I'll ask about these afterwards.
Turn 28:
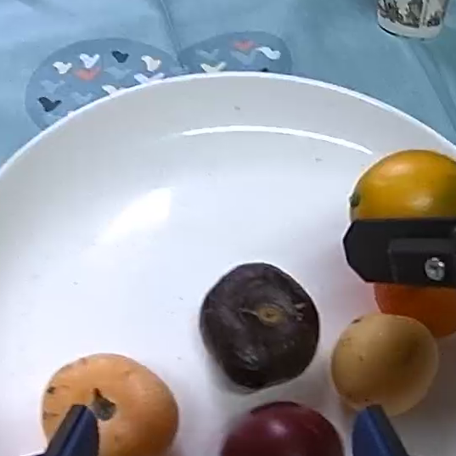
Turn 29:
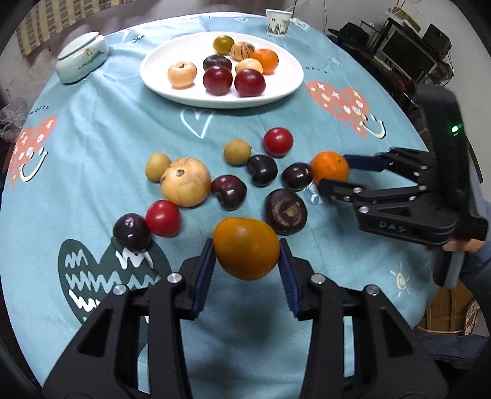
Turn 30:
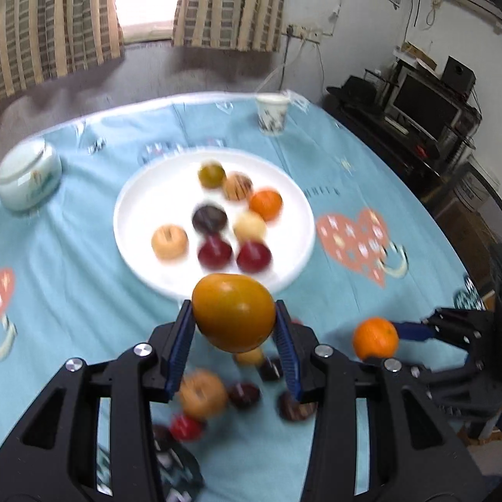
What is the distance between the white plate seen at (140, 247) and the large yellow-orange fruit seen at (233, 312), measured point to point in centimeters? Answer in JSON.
{"answer_cm": 20.0}
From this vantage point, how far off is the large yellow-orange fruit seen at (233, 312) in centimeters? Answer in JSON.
{"answer_cm": 9.8}
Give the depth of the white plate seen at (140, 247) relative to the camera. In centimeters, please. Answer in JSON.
{"answer_cm": 26.4}
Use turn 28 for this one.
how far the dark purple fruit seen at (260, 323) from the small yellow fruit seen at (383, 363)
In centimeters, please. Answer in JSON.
{"answer_cm": 4.4}
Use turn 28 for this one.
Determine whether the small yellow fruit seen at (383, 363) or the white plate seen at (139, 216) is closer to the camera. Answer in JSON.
{"answer": "small yellow fruit"}
